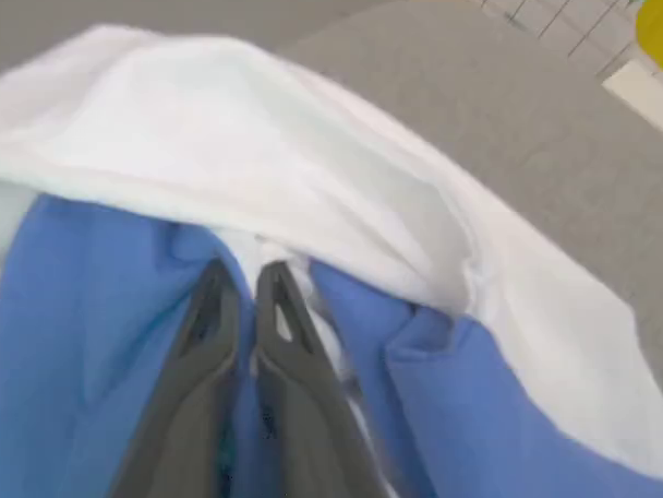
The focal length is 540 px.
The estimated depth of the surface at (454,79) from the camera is 30.9 cm.
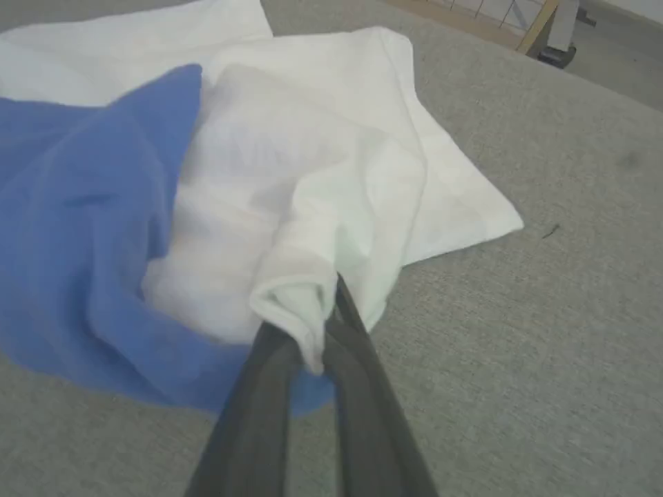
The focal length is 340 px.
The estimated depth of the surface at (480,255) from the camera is 17.1 cm.
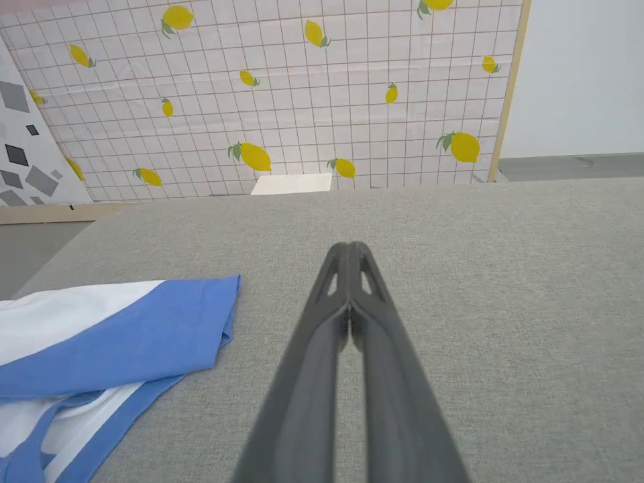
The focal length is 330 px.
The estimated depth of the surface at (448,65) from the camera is 75.5 cm.
